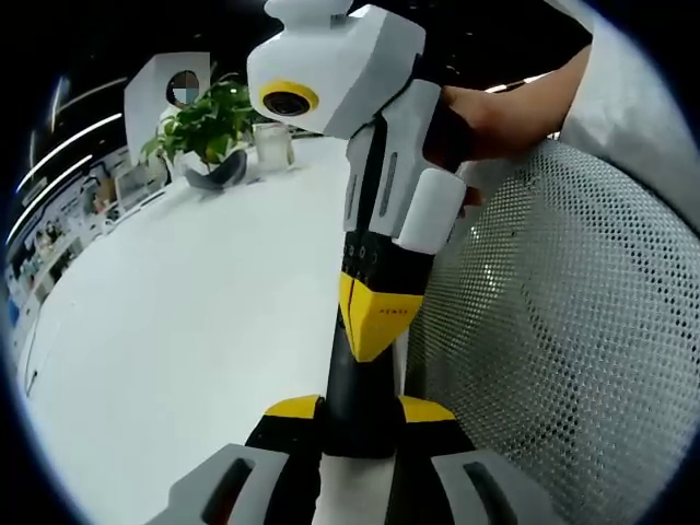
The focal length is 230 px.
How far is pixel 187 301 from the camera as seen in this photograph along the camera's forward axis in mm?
191

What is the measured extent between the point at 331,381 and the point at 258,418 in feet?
0.195

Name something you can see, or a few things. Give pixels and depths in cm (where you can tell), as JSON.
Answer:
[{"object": "glass", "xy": [271, 146]}, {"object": "white table", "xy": [186, 328], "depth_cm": 16.5}, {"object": "potted plant", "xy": [208, 123], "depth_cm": 38.0}, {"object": "black remote control", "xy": [356, 385], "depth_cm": 10.6}]

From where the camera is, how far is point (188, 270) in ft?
0.755

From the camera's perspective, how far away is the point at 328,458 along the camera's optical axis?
100 millimetres

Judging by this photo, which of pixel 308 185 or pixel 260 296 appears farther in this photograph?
pixel 308 185

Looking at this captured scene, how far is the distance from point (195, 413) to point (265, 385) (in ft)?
0.201

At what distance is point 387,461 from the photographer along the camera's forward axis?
0.099 m

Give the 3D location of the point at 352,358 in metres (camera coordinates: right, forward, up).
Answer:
(-0.005, 0.117, -0.041)

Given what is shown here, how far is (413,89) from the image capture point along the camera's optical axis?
62 mm

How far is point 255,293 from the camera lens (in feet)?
0.656

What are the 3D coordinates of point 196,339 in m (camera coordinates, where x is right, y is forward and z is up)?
(-0.143, 0.157, -0.050)

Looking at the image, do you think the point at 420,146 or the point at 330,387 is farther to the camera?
the point at 330,387

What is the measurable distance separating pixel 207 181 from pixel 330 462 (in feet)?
1.851

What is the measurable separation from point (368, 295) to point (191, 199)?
0.617 m

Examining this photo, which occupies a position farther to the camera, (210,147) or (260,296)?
(210,147)

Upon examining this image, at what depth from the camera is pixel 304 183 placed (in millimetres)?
447

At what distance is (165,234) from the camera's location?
0.316 metres
